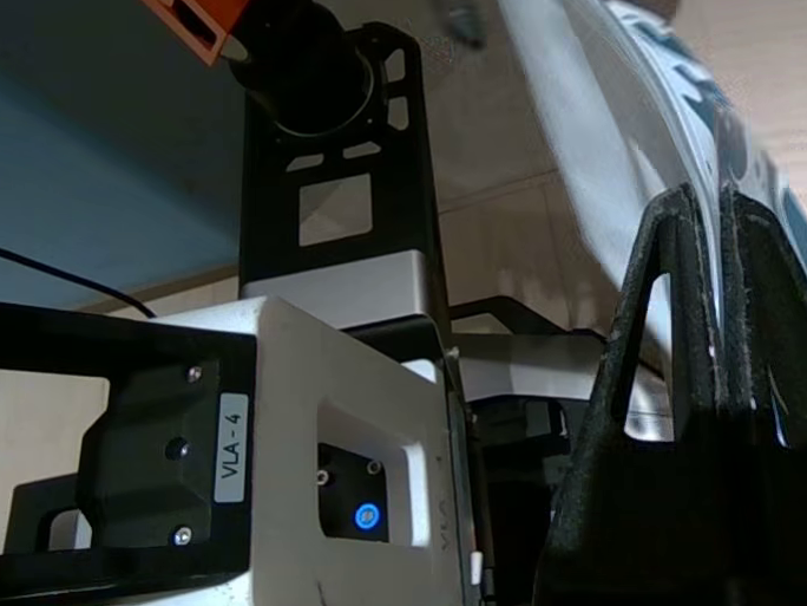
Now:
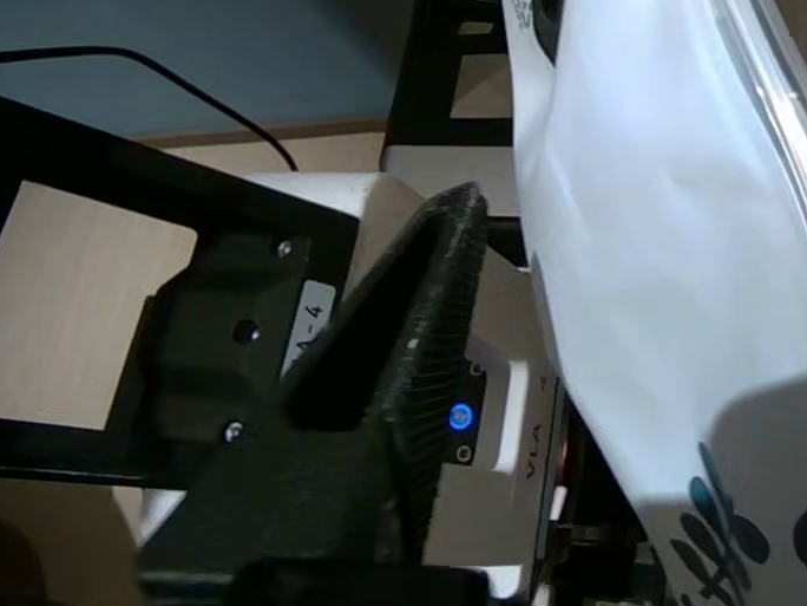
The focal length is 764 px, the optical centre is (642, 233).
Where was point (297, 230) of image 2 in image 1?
[205, 355]
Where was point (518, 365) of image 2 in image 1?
[413, 449]
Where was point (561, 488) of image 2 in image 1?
[476, 554]
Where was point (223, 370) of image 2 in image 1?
[163, 485]
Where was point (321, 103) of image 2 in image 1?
[144, 266]
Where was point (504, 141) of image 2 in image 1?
[356, 256]
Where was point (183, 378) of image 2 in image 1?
[127, 502]
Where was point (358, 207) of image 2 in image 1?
[252, 326]
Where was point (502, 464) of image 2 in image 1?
[417, 539]
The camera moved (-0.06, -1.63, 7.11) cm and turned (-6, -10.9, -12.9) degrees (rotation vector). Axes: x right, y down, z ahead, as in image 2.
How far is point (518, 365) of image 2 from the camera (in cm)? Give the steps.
Same point in image 1: (413, 449)
Lens distortion: small
With the camera's turn undone = (413, 449) rotated by (6, 10.9, 12.9) degrees = (536, 321)
Disparity in y = 321 − 365 = -44 px
Pixels from centre = 321 − 233 = 88 px
Depth = (focal length × move down − pixels from centre × move ahead) ÷ disparity = (764 × (-1.63) − 88 × 7.11) ÷ (-44) = (-1245.32 − 625.68) ÷ (-44) = -1871 ÷ (-44) = 42.5 cm
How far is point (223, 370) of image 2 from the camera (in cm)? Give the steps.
Same point in image 1: (163, 485)
Lens distortion: small
With the camera's turn undone = (163, 485) rotated by (6, 10.9, 12.9) degrees = (323, 296)
Disparity in x = 323 − 223 = 100 px
Pixels from centre = 323 − 642 = -319 px
Depth = (focal length × move right − pixels from centre × move ahead) ÷ disparity = (764 × (-0.06) − (-319) × 7.11) ÷ 100 = (-45.84 − (-2268.09)) ÷ 100 = 2222.25 ÷ 100 = 22.2 cm
